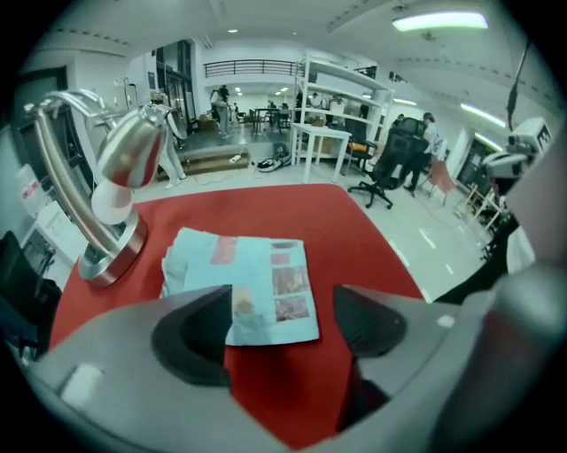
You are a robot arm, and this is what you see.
Input: How far apart are point 230,169 and point 192,224 in real space, point to point, in inches?
Output: 90.8 inches.
Input: Please report the distance between the lens and the folded pale-blue paper leaflet. Report lengths in inches. If something is missing from the image, reply "none".
Output: 4.6 inches.
